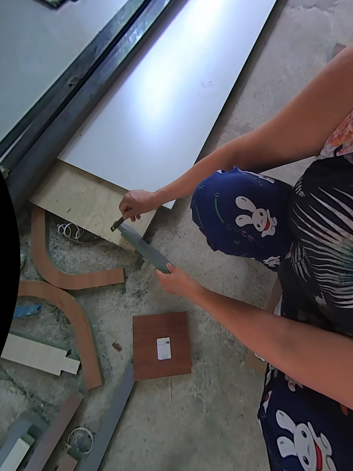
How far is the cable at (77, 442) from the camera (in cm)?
49.6
